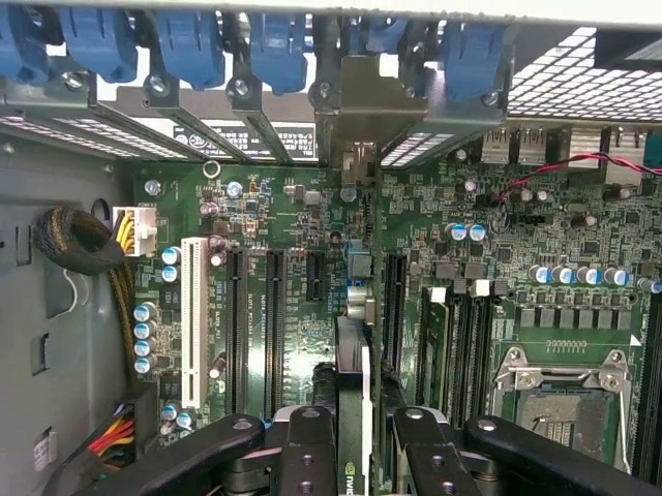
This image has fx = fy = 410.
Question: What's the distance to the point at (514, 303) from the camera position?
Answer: About 216 millimetres.

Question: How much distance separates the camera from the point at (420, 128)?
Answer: About 110 millimetres.

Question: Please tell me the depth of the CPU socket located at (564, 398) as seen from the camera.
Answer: About 219 millimetres.

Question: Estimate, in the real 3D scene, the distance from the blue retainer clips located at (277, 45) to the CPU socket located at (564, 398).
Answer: About 228 millimetres.

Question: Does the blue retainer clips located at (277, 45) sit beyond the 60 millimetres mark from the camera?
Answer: Yep.

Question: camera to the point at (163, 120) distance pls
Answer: About 123 millimetres.

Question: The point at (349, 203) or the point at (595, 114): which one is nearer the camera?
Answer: The point at (595, 114).

